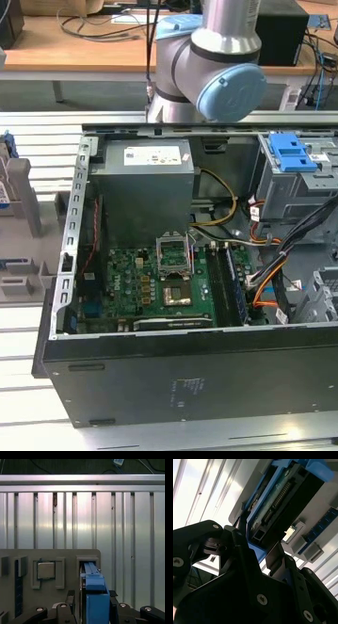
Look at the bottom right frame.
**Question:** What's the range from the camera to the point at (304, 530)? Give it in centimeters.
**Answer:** That's 28.2 cm.

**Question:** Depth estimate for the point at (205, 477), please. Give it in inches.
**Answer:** It's roughly 9.1 in from the lens.

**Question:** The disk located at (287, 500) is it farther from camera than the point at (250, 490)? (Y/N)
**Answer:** N.

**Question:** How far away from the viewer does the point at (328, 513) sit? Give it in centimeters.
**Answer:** It's 25.8 cm away.

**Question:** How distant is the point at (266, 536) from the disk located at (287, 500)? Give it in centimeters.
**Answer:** They're about 3.4 cm apart.

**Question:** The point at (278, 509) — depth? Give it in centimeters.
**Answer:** I'd estimate 11.2 cm.

